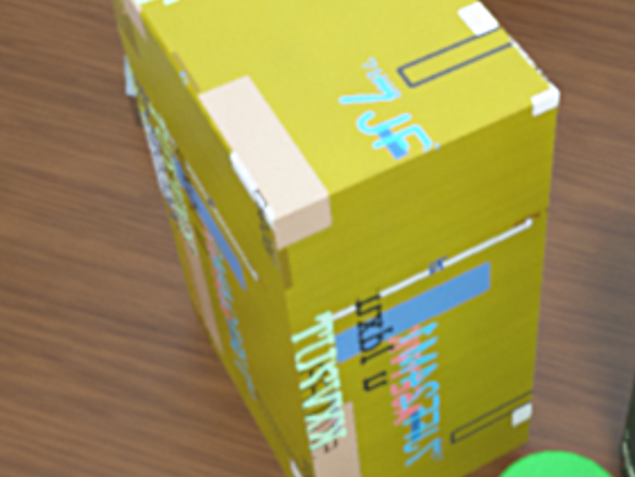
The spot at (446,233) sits 30 cm from the camera.
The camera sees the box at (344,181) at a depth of 27 cm.
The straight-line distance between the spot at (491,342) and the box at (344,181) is 9 cm.
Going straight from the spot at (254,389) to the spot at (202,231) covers 6 cm.
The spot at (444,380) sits 35 cm from the camera.
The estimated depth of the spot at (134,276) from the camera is 46 cm.
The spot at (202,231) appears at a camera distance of 36 cm.
